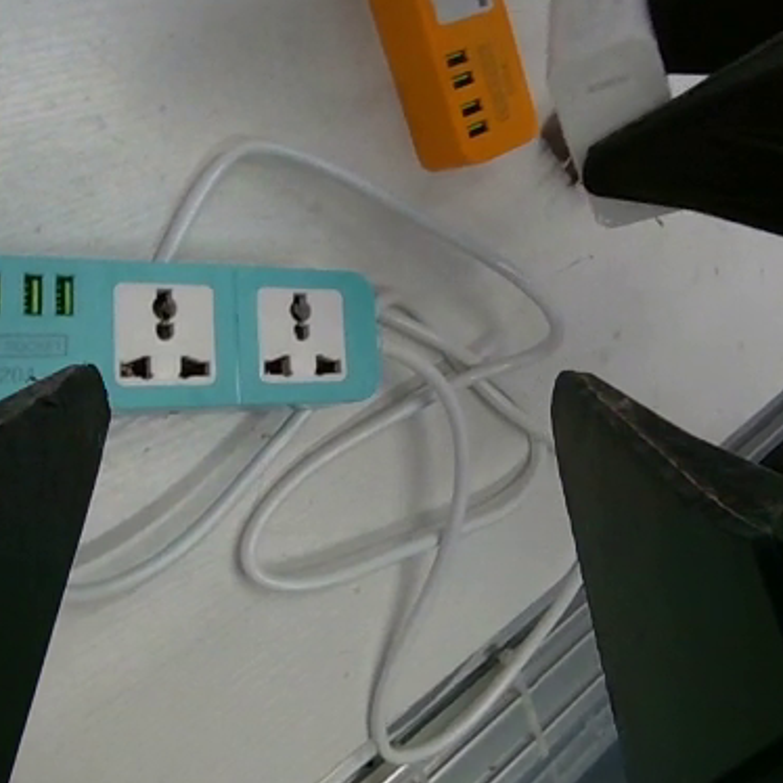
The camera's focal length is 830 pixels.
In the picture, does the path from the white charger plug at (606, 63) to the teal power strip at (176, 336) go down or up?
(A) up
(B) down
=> B
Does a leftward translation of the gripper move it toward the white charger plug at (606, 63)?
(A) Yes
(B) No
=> B
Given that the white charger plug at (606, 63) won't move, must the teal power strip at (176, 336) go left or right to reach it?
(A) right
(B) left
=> A
